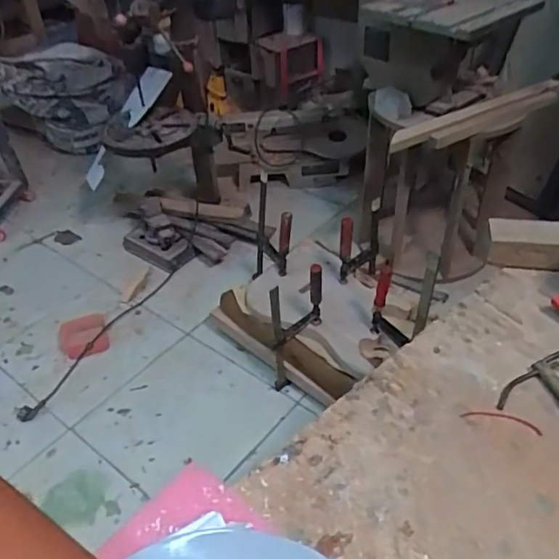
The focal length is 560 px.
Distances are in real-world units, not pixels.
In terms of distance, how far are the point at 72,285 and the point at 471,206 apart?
1266 millimetres

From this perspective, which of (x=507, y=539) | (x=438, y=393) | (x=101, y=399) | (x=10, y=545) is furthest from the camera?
(x=101, y=399)

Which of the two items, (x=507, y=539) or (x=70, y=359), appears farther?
(x=70, y=359)

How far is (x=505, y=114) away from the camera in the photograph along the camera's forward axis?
4.434 feet

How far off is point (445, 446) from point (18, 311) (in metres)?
1.522

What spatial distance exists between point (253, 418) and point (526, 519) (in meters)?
0.961

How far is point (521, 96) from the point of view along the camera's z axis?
1.354m

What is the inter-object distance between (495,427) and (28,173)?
213.2 centimetres

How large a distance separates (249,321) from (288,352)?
0.172 m

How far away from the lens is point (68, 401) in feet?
4.683

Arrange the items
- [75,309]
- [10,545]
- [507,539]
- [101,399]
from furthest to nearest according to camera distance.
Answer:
[75,309]
[101,399]
[507,539]
[10,545]

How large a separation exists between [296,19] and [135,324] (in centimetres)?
152.4

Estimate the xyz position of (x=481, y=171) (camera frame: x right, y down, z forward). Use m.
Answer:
(0.620, -0.331, 1.728)

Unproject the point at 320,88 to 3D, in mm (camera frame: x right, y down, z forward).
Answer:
(182, -850, 2503)

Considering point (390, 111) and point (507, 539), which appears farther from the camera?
point (390, 111)

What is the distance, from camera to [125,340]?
158.1 centimetres

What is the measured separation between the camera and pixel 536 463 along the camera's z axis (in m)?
0.486

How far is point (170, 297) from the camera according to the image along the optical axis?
1.698 metres

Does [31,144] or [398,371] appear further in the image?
[31,144]

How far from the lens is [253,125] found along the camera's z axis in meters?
2.022

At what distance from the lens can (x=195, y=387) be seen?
1.435 meters

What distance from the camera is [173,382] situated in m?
1.459

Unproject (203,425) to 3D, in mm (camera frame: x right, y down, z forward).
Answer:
(-182, 352, 1354)
